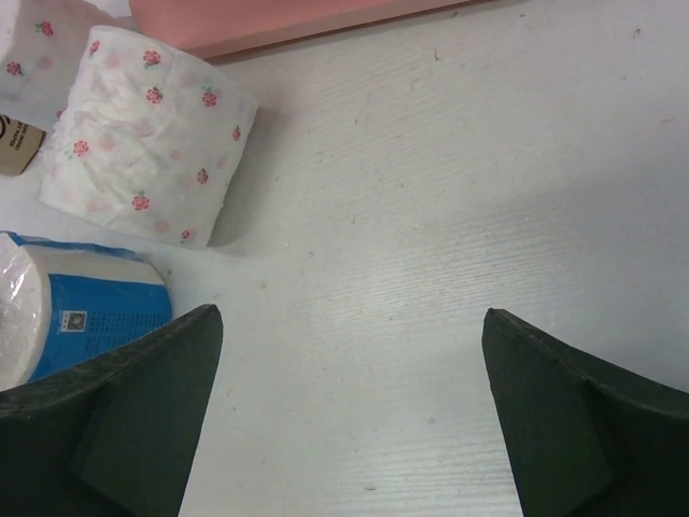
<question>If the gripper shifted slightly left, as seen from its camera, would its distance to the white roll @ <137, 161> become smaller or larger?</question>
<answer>smaller</answer>
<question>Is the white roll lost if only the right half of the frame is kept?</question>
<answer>yes</answer>
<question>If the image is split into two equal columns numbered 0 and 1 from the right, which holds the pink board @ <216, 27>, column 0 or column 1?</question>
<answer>column 1</answer>
